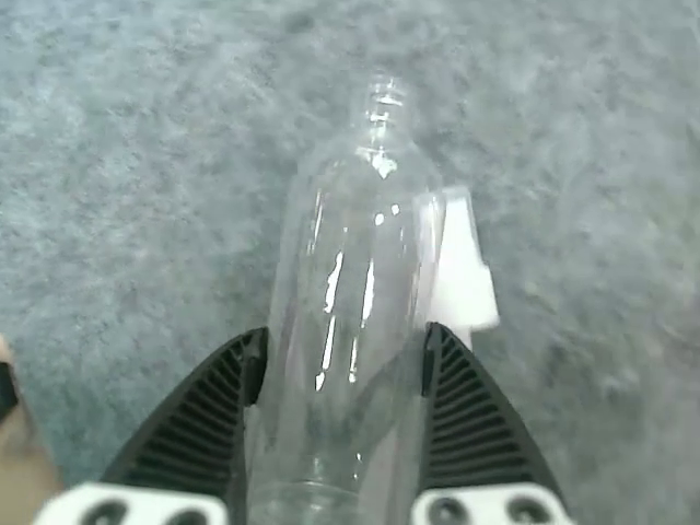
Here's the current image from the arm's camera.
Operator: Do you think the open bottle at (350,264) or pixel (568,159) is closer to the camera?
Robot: open bottle at (350,264)
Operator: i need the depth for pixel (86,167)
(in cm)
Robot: 16.2
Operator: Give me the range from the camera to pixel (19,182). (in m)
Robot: 0.159
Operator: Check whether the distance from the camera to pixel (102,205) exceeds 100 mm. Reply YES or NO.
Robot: YES
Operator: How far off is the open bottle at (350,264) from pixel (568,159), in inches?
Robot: 3.6
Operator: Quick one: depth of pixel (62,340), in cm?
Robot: 15.5
